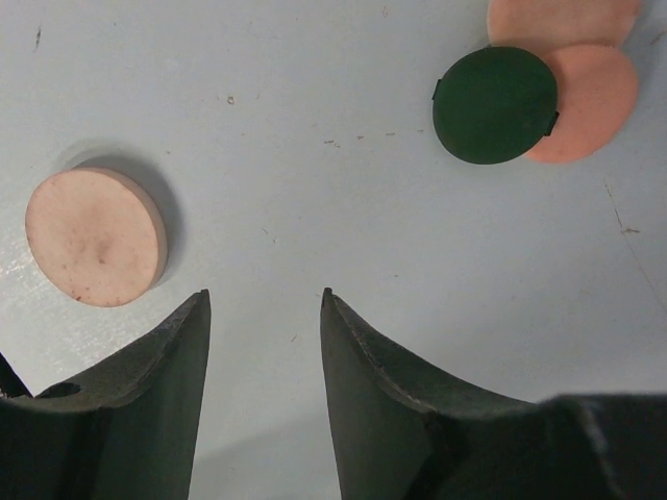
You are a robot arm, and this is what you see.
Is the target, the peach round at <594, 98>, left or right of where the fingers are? Right.
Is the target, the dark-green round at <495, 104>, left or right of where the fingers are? Right.
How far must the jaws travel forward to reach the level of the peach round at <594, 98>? 0.092 meters.
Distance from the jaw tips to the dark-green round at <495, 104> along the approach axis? 0.096 meters.
